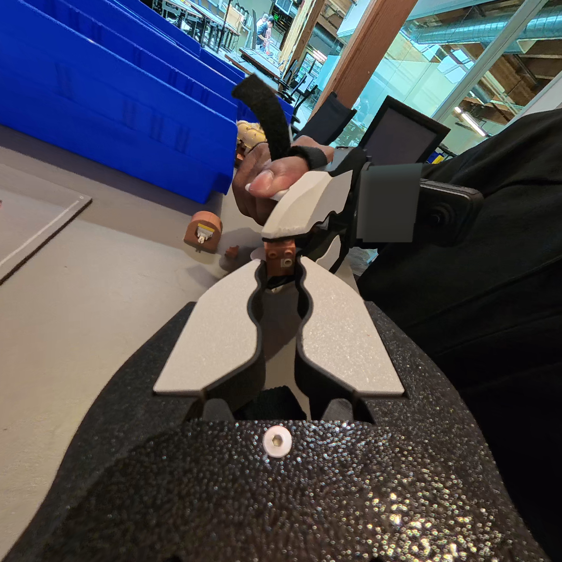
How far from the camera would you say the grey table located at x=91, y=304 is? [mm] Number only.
155
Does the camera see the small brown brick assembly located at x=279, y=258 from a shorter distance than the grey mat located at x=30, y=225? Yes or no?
Yes
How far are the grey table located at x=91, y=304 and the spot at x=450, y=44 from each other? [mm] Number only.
5610
